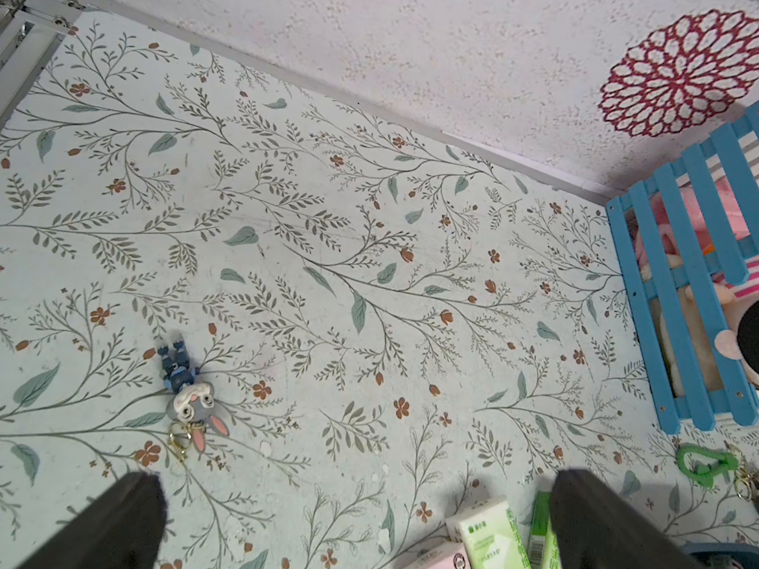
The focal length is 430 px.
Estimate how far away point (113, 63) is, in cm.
44.8
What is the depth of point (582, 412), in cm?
47.4
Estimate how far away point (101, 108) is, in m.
0.420
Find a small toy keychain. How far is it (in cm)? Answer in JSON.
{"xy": [189, 408], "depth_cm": 31.2}
